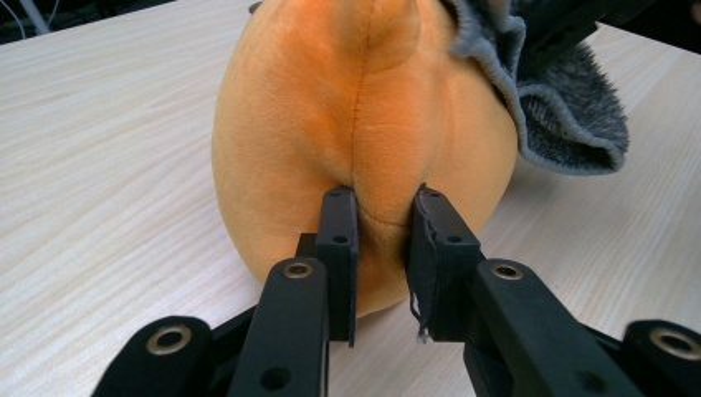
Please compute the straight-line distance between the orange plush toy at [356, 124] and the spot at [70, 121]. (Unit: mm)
They're about 249 mm apart.
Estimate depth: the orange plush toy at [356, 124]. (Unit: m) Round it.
Close to 0.09 m.
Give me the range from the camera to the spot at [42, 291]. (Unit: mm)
About 162 mm.
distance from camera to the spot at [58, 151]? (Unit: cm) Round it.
Roughly 22 cm from the viewpoint.
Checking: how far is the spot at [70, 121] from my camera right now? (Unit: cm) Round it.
I'd say 24 cm.
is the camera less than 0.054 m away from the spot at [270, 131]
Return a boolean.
False
